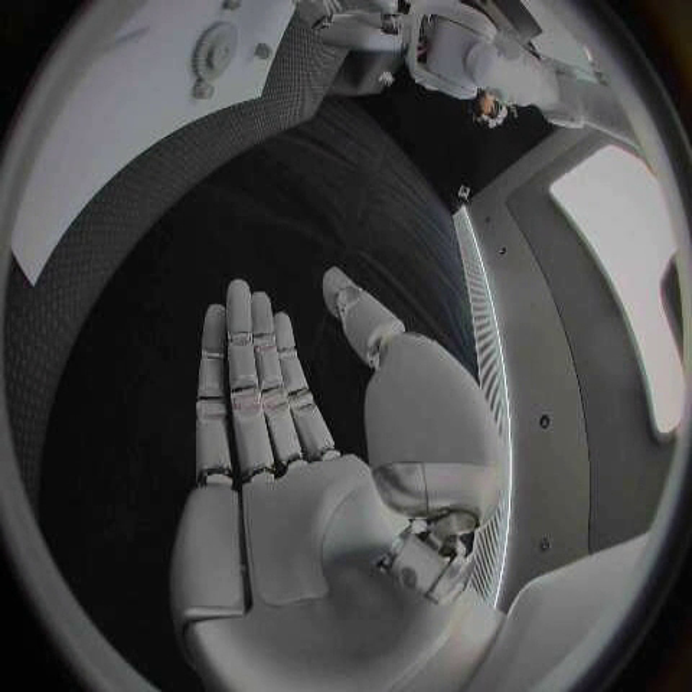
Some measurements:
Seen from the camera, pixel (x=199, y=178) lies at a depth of 22.1 centimeters.
